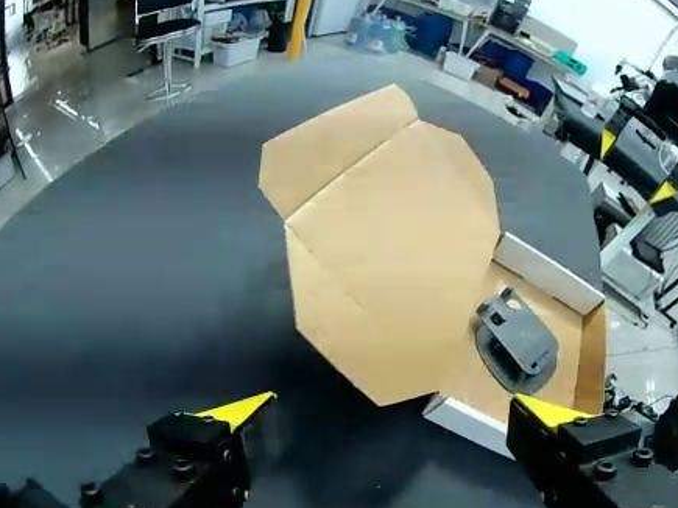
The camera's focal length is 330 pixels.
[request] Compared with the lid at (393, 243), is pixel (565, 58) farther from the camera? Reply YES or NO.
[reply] YES
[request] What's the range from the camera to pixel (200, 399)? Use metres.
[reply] 0.198 metres
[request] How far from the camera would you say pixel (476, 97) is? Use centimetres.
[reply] 301.8 centimetres
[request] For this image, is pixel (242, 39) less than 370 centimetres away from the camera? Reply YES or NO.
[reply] YES
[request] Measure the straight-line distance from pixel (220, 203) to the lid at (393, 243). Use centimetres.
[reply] 19.9 centimetres
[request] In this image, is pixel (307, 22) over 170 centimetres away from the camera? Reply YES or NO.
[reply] YES
